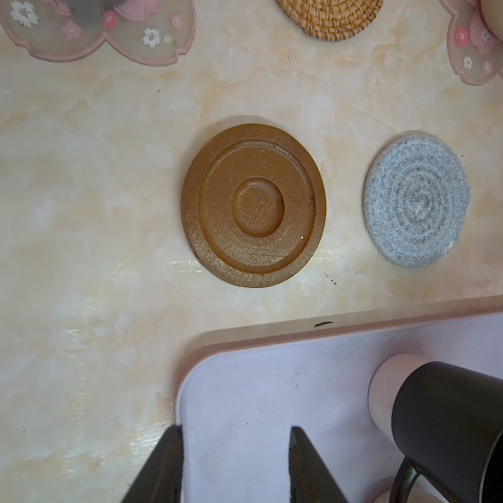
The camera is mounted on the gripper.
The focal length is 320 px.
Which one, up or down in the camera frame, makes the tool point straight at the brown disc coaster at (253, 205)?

To point right at the brown disc coaster at (253, 205), the image-frame shift for the gripper is up.

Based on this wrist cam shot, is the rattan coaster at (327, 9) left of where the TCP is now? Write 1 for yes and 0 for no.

0

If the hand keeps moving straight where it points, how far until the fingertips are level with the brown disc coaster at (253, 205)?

The forward offset of the brown disc coaster at (253, 205) from the gripper's fingertips along the gripper's pointing direction is 0.163 m.

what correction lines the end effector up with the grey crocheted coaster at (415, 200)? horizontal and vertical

Aligning the claw with the grey crocheted coaster at (415, 200) in the gripper's frame takes 0.157 m right and 0.011 m up.

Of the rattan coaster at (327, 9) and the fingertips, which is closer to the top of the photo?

The rattan coaster at (327, 9) is closer to the top edge than the fingertips.

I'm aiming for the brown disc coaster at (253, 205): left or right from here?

Horizontally, the brown disc coaster at (253, 205) is offset from the gripper to the right.

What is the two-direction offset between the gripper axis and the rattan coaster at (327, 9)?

To line the gripper up with the rattan coaster at (327, 9) in its own frame, it should move 0.074 m right and 0.140 m up.

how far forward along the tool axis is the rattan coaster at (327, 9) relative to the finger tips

The gripper's remaining advance to be level with the rattan coaster at (327, 9) is 0.231 m.

